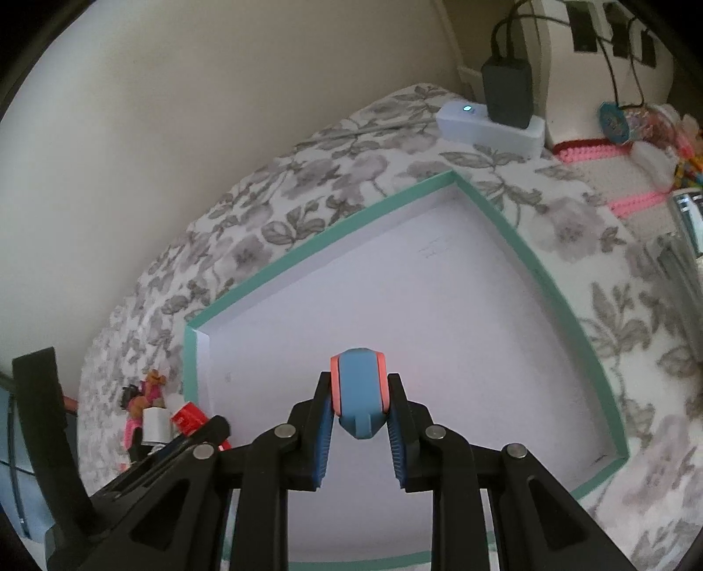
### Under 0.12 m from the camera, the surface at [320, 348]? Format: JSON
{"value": false}

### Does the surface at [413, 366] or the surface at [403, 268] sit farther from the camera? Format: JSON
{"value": "surface at [403, 268]"}

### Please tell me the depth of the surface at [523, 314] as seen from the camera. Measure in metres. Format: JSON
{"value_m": 0.152}

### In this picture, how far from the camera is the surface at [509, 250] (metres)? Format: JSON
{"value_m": 0.164}

